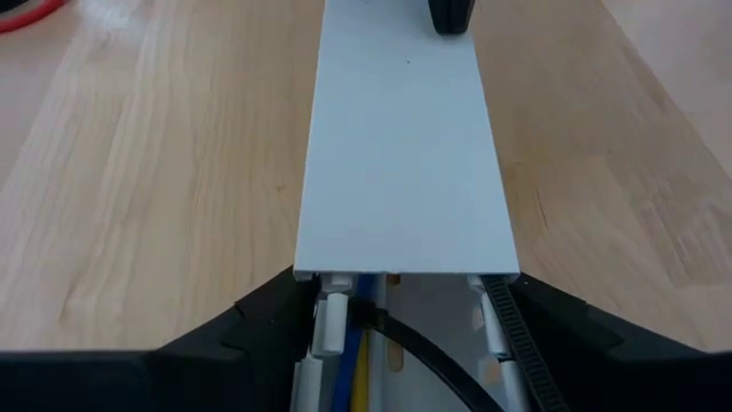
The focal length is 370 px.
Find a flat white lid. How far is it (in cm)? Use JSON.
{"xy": [399, 149], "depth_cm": 10.0}
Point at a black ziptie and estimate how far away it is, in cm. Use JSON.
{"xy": [429, 350], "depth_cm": 10.4}
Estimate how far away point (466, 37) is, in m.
0.124
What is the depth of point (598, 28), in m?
0.195
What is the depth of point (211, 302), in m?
0.132
